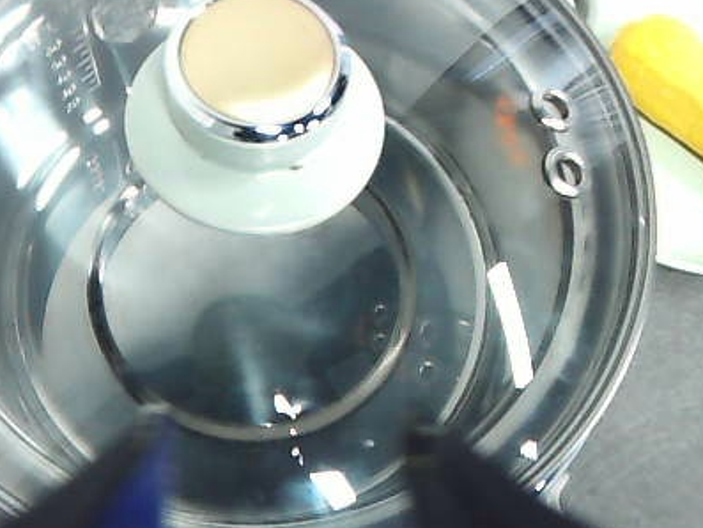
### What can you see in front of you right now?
I see a clear glass pot with a glass lid that has a pale knob, on a grey surface, with a yellow object on a pale green dish at the right edge.

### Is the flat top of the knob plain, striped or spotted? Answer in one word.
Plain

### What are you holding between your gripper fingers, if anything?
I don't appear to be holding anything between my fingers.

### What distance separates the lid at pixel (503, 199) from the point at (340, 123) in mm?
Around 112 millimetres.

